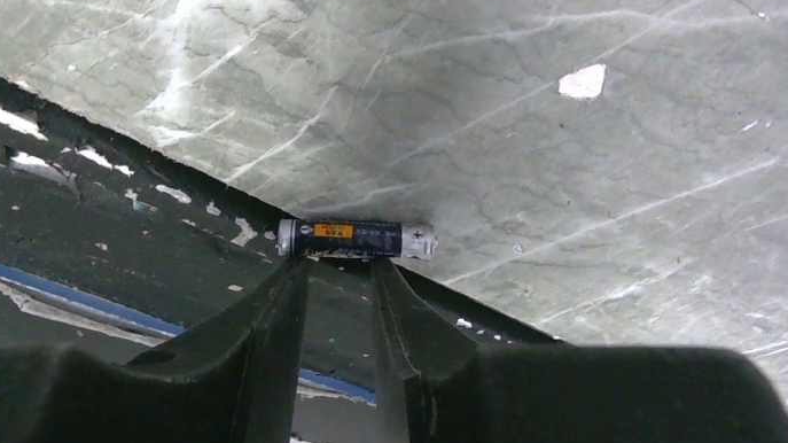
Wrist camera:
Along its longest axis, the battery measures 1.8 inches.
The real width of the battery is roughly 0.4 inches.
